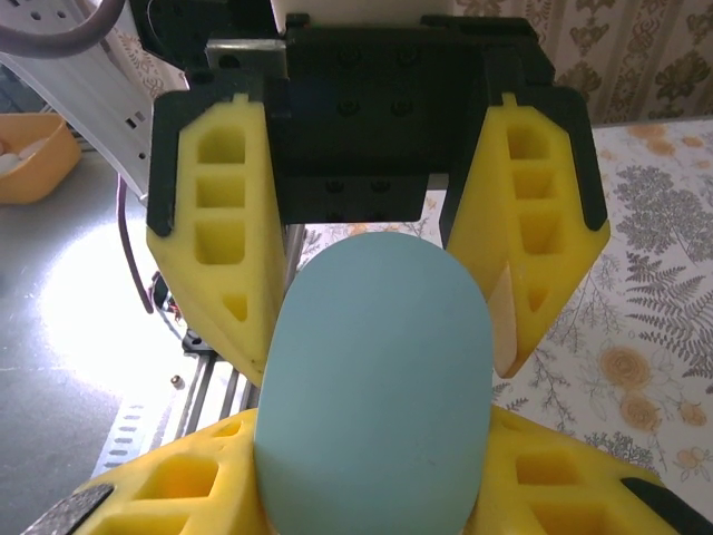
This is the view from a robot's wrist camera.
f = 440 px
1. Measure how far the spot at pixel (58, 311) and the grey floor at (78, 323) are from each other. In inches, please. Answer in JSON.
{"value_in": 1.7}
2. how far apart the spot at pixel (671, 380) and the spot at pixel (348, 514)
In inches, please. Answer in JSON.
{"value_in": 16.0}
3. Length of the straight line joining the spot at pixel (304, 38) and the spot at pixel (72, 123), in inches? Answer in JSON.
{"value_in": 12.2}
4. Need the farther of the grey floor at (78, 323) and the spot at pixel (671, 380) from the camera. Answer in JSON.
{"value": "grey floor at (78, 323)"}
